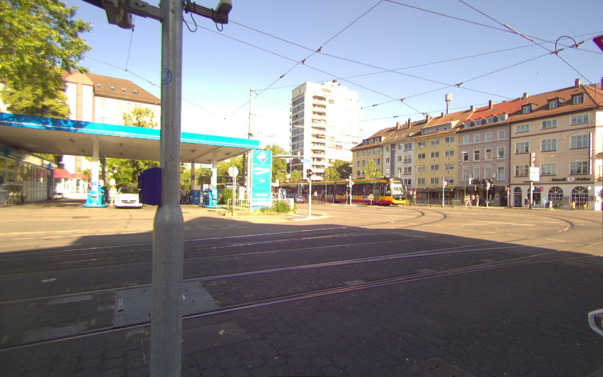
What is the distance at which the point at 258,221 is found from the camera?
604 inches

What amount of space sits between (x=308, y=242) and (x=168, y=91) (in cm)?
689

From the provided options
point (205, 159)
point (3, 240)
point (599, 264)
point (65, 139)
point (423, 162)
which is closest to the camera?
point (599, 264)

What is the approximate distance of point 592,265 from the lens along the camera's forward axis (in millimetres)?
6181

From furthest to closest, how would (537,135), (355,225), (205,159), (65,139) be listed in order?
(537,135), (205,159), (65,139), (355,225)

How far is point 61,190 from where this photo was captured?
40.2 meters

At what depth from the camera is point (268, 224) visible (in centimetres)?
1343

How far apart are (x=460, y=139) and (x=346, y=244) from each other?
63.8m

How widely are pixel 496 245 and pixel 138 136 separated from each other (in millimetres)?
20795

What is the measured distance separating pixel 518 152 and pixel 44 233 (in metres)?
63.3

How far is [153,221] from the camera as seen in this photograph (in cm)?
1394

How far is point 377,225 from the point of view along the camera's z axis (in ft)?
42.0

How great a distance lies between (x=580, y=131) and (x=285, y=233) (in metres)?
56.3

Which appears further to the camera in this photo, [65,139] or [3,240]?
[65,139]

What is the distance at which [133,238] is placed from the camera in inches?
333

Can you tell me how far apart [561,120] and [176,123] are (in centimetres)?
6275

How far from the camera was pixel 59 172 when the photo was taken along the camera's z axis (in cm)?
4456

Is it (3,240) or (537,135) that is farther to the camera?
(537,135)

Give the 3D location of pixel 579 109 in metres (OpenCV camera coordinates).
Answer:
(41.34, -11.65, 46.29)

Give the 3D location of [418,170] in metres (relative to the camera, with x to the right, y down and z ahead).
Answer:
(26.50, -4.61, 71.43)

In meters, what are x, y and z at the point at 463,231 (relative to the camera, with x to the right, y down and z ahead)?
(5.74, 1.38, 11.11)

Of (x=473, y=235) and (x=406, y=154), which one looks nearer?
(x=473, y=235)

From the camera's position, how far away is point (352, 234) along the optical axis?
9807mm
